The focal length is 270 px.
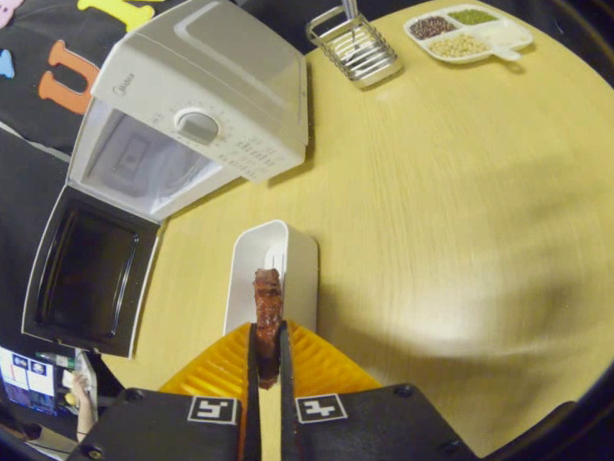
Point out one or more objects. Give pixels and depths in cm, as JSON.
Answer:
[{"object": "open microwave", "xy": [187, 121], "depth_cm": 20.3}, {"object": "desk", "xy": [471, 187], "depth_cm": 17.8}, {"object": "meat", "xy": [267, 313], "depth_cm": 13.5}]

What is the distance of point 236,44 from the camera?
0.227 metres

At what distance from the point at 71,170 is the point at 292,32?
546mm

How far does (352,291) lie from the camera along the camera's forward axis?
0.211m

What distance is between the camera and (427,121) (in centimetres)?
22.0

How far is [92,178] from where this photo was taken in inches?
14.32

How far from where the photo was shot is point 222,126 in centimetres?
21.8

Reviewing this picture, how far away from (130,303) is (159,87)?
0.438m

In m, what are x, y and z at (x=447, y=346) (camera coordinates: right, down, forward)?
(0.098, 0.087, 0.146)

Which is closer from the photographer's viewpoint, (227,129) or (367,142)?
(227,129)

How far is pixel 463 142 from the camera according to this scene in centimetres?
19.1

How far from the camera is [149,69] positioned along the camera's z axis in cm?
14.5

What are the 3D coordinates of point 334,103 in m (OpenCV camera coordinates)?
(0.043, -0.187, 0.315)

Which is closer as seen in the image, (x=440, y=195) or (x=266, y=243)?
(x=440, y=195)

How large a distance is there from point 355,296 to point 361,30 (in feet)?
1.061

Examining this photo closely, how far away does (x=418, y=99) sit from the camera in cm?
23.2

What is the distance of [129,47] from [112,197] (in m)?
0.369

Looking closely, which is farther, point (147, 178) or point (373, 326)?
point (147, 178)
